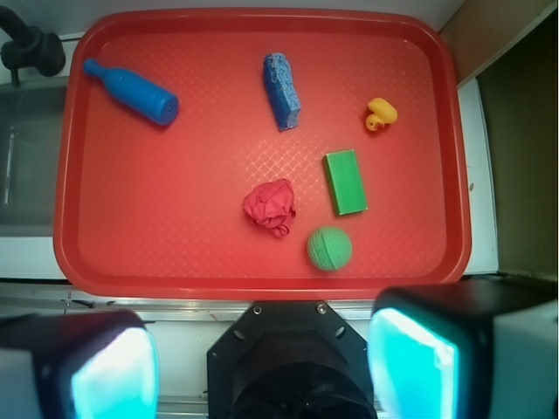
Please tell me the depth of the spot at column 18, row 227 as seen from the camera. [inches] 11.1 in
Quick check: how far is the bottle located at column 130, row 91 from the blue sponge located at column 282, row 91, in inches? 5.7 in
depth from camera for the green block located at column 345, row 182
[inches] 10.7 in
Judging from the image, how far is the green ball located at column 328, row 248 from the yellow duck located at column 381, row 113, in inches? 5.6 in
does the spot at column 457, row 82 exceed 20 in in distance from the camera no
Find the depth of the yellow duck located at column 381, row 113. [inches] 10.7 in
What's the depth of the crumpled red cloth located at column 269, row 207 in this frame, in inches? 9.6 in
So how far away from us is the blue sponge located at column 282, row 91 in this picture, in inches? 10.5 in
